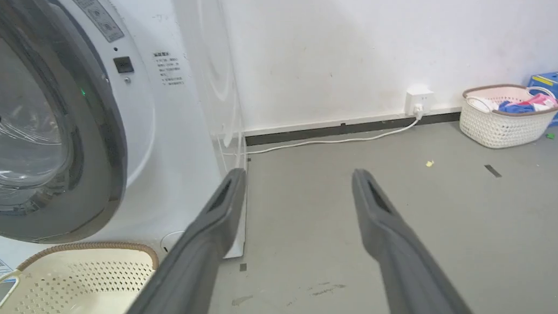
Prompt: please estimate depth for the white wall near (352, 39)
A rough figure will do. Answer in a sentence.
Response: The distance from the camera to the white wall near (352, 39) is 90 cm.

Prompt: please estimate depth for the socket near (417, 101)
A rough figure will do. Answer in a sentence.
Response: The distance from the camera to the socket near (417, 101) is 101 cm.

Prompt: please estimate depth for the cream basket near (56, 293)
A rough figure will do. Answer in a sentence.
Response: The distance from the camera to the cream basket near (56, 293) is 57 cm.

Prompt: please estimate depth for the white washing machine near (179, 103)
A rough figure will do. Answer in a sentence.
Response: The distance from the camera to the white washing machine near (179, 103) is 41 cm.

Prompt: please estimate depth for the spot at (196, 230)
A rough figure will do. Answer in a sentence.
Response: The distance from the camera to the spot at (196, 230) is 8 cm.

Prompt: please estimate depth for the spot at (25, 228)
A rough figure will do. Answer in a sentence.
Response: The distance from the camera to the spot at (25, 228) is 45 cm.

